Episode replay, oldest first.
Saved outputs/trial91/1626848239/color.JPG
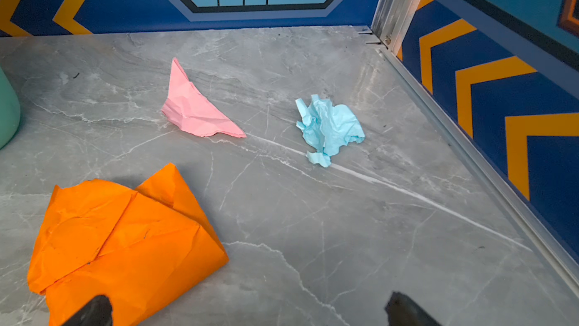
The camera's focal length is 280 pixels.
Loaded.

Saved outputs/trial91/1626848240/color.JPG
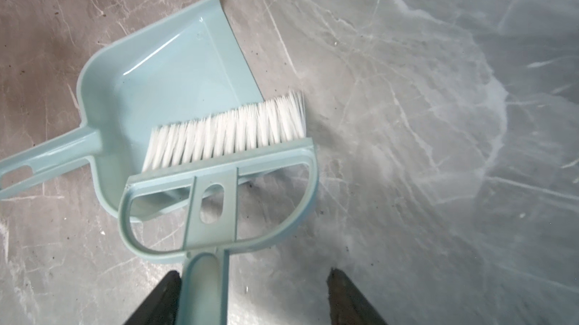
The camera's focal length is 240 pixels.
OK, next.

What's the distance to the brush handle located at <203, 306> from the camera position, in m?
0.08 metres.
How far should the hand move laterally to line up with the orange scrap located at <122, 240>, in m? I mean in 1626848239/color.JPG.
Left by 0.07 metres.
